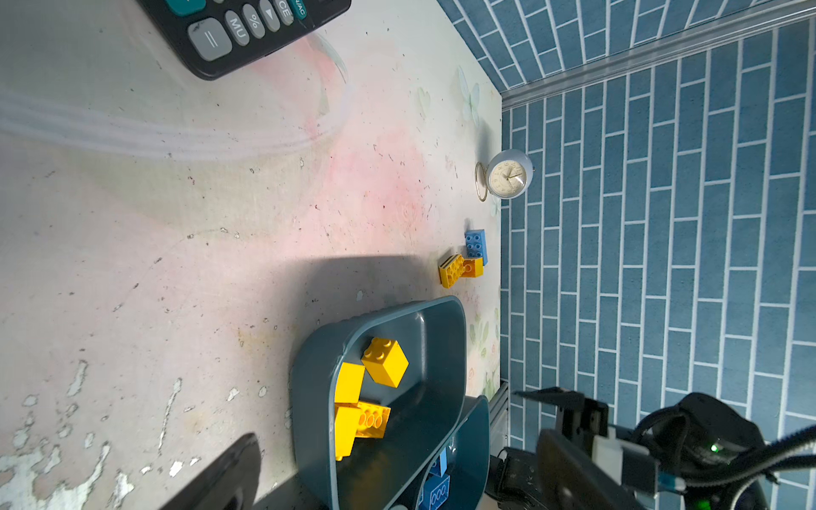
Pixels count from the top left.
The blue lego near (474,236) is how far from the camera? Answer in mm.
545

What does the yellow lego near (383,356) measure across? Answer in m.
0.050

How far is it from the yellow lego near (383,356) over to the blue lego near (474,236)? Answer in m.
0.326

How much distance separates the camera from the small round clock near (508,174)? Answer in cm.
58.1

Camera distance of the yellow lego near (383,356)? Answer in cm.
30.5

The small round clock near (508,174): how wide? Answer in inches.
3.5

